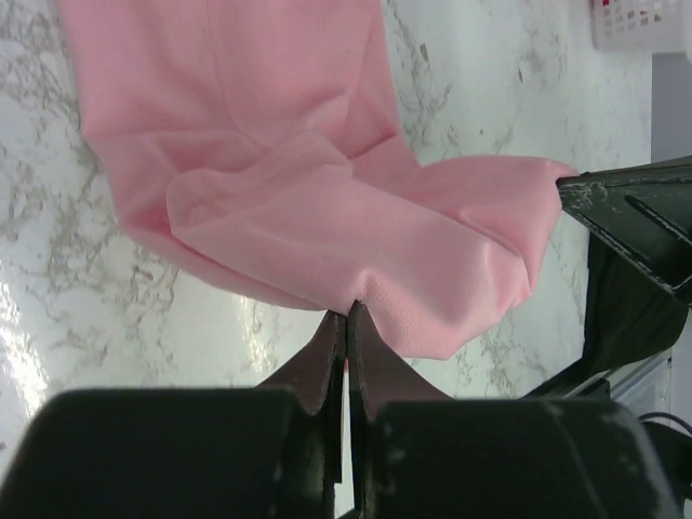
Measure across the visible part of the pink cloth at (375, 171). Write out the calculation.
Physical span ≈ 27.2 cm
Opposite edges: (74, 60), (548, 235)
Apparent span = sqrt((548 - 74)^2 + (235 - 60)^2) = 505 px
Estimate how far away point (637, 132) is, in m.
0.56
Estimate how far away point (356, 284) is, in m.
0.14
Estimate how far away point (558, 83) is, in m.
0.46
